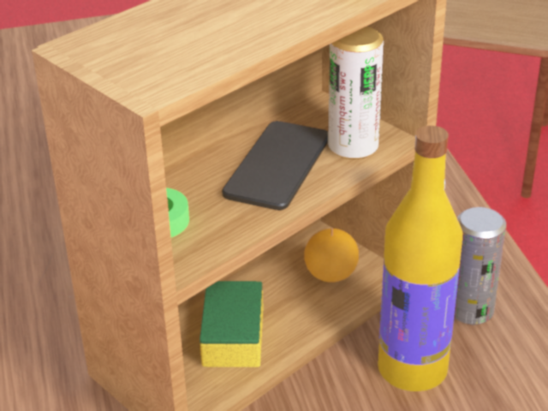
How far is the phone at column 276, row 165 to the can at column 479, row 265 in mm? 251 millimeters
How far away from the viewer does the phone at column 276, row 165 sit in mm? 1099 millimeters
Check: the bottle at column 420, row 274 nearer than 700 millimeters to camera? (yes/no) no
